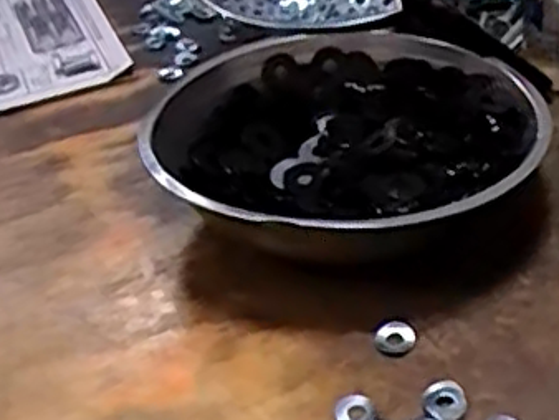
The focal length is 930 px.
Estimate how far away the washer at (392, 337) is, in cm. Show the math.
Edges: (373, 337), (418, 337)
Physical span ~ 2.5 cm
Apparent span = 418 - 373 = 45 px
Depth = focal length * physical span / apparent span = 930 * 2.5 / 45 = 51.7 cm
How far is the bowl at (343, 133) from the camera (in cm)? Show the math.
Edges: (137, 151), (552, 133)
Physical span ~ 28.6 cm
Apparent span = sqrt((552 - 137)**2 + (151 - 133)**2) = 415 px
Depth = focal length * physical span / apparent span = 930 * 28.6 / 415 = 64.1 cm
